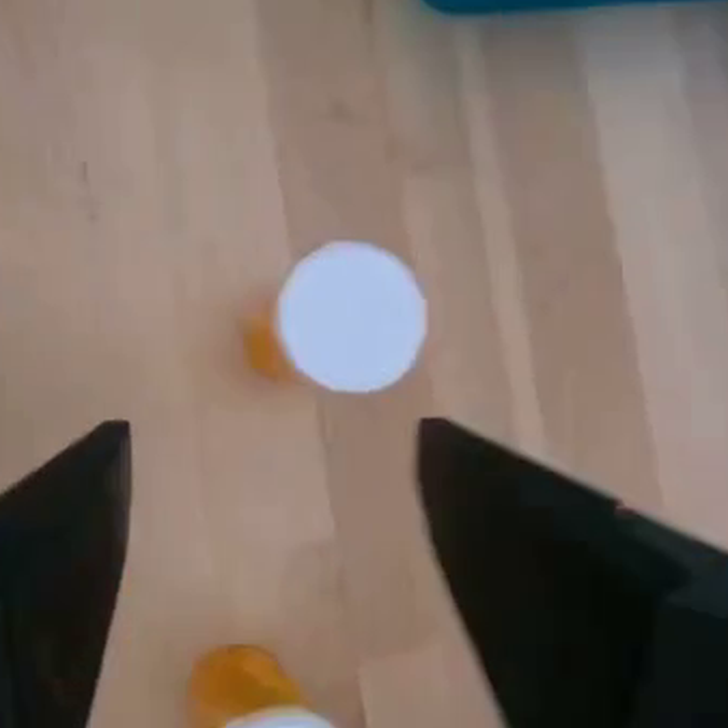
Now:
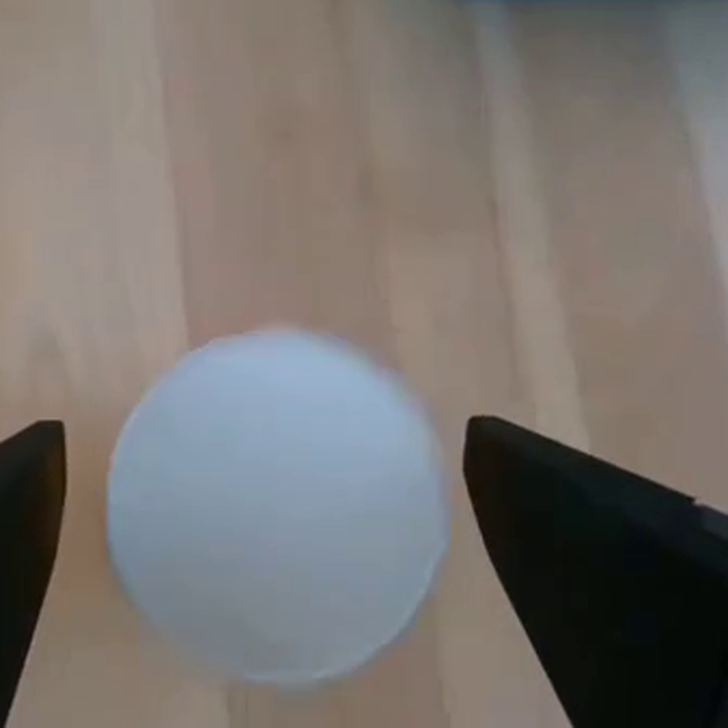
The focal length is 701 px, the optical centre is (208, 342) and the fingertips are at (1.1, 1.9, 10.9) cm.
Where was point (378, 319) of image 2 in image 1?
[399, 232]
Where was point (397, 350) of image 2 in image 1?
[411, 252]
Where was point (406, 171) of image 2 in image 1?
[413, 138]
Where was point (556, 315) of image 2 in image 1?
[507, 233]
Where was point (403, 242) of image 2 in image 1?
[413, 184]
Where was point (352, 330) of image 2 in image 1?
[384, 240]
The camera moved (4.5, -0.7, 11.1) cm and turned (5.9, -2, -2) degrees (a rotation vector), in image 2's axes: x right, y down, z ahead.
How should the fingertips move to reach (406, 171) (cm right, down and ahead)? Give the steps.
Match in image 1: (413, 138)
Lens distortion: small
Without the rotation = (413, 138) rotated by (-5.9, 2, 2) degrees = (440, 220)
Parallax in y = 220 - 171 = 49 px
Pixels from centre = 220 - 342 = -122 px
Depth = (focal length * move down - pixels from centre * move ahead) / parallax = (701 * (-0.7) - (-122) * 11.1) / 49 = (-490.7 - (-1354.2)) / 49 = 863.5 / 49 = 17.6 cm
Right of the camera = (x - centre x) * depth / focal length = (406 - 208) * 17.6 / 701 = 5.0 cm
Down from the camera = (y - centre y) * depth / focal length = (171 - 342) * 17.6 / 701 = -4.3 cm
From the fingertips = (right, down, depth) - fingertips = (5.0, -4.3, 17.6) - (1.1, 1.9, 10.9) = (3.9, -6.2, 6.7) cm
If I closed now, would that point be between the fingertips? no
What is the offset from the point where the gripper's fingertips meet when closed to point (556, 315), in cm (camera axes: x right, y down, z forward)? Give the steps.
Match in image 1: (507, 233)
Lens distortion: small, but the point shifts too little to triangulate reliably
Depth by eye ~ 17.2 cm
Right of the camera = (x - centre x) * depth / focal length = (556 - 208) * 17.2 / 701 = 8.5 cm
Down from the camera = (y - centre y) * depth / focal length = (315 - 342) * 17.2 / 701 = -0.7 cm
From the fingertips = (right, down, depth) - fingertips = (8.5, -0.7, 17.2) - (1.1, 1.9, 10.9) = (7.4, -2.6, 6.3) cm
If I closed now, would that point be between the fingertips? no
